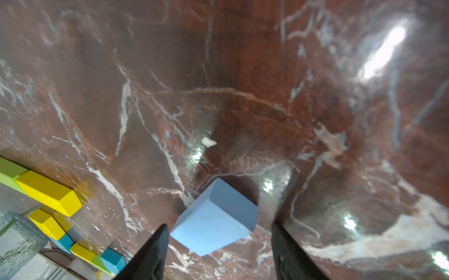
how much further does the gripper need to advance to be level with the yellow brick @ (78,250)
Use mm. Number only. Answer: 125
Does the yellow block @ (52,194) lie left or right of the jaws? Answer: left
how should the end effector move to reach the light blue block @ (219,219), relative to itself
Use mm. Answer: 1 left; 17 up; 6 back
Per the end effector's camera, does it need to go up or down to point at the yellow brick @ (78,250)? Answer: down
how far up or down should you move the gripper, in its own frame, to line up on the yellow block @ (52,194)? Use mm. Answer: 30 down
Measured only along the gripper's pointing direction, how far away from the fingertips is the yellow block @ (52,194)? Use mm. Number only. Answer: 58
